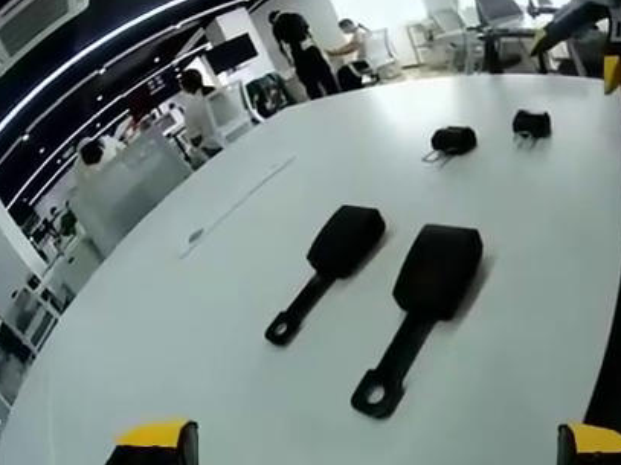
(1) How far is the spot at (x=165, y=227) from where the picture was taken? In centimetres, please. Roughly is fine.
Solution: 74 centimetres.
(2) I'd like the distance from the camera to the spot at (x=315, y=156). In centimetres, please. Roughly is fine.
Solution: 60 centimetres.
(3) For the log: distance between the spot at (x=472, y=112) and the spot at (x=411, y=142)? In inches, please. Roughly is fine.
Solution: 5 inches.
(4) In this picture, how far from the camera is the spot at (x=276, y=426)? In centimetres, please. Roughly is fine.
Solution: 21 centimetres.
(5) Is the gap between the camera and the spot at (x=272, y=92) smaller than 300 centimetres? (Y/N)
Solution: Y.
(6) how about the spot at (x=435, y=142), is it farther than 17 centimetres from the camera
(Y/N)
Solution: Y.
